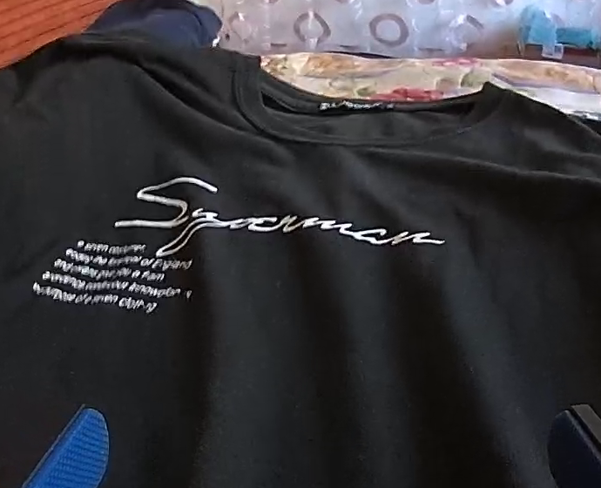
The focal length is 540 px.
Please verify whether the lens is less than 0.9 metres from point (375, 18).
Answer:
No
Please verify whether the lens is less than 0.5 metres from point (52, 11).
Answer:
No
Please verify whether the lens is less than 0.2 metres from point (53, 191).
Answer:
No
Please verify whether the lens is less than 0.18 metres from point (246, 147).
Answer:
No
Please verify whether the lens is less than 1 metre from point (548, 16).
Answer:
No
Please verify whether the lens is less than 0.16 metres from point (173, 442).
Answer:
No
